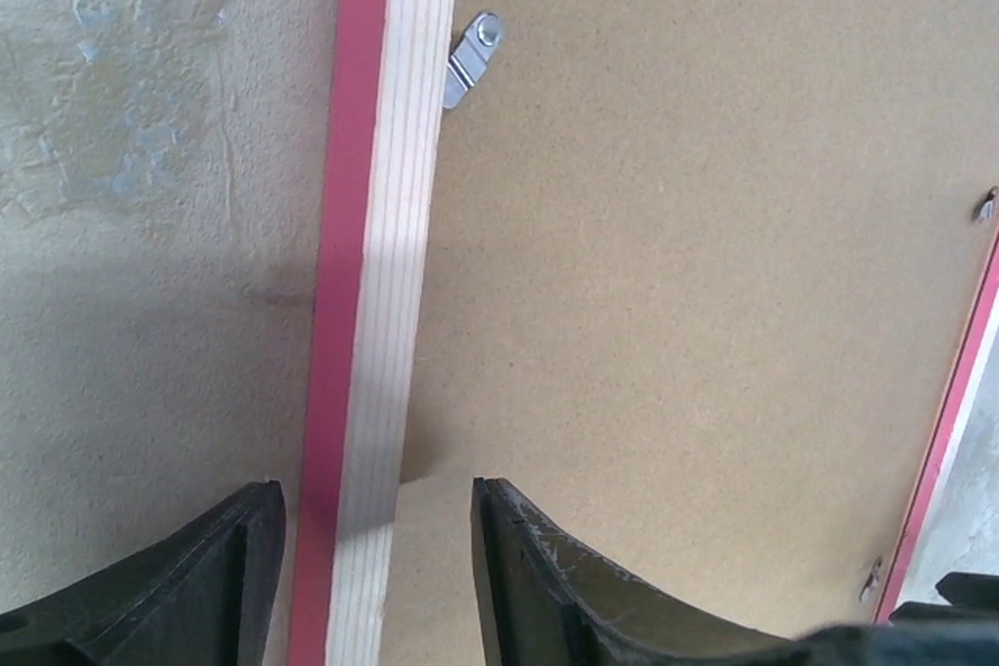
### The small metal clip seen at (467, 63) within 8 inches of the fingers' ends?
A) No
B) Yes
B) Yes

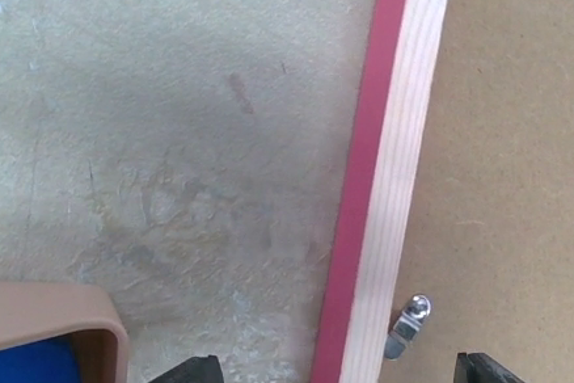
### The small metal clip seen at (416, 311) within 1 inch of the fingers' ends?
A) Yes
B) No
B) No

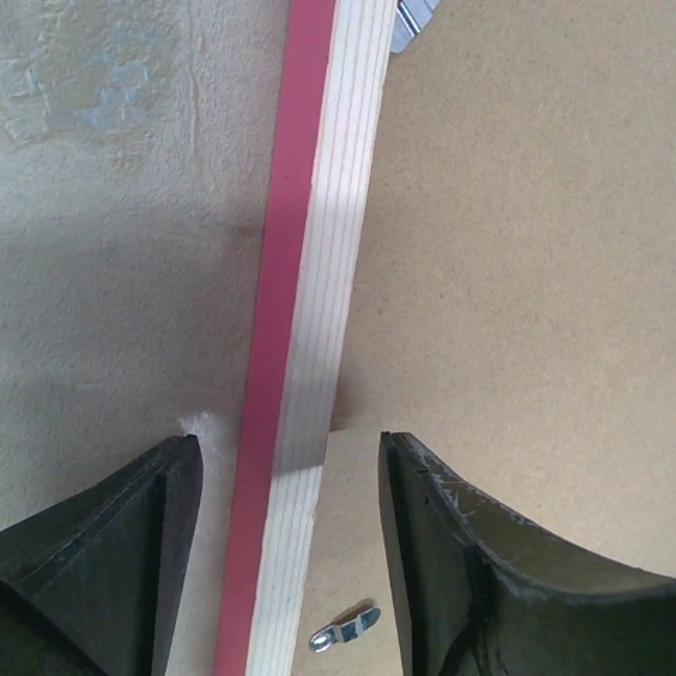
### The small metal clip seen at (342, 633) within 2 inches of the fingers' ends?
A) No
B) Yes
A) No

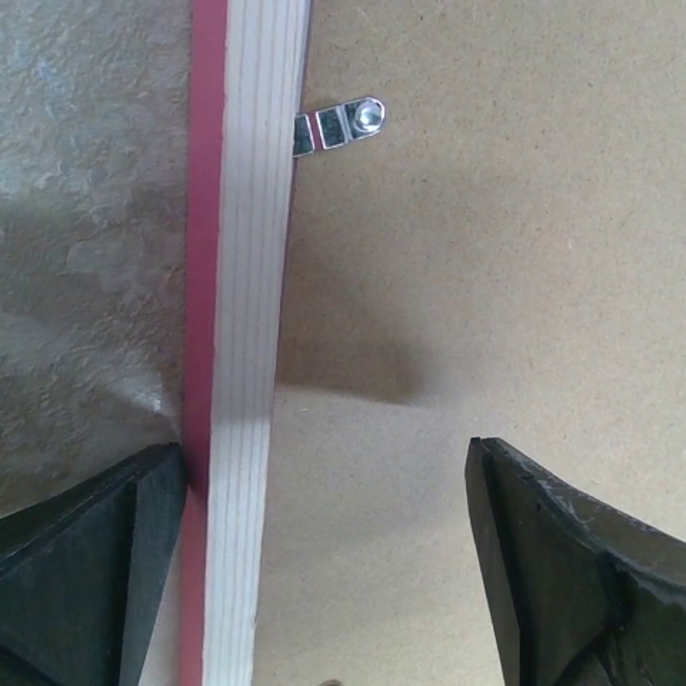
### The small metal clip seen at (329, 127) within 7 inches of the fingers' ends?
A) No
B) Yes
B) Yes

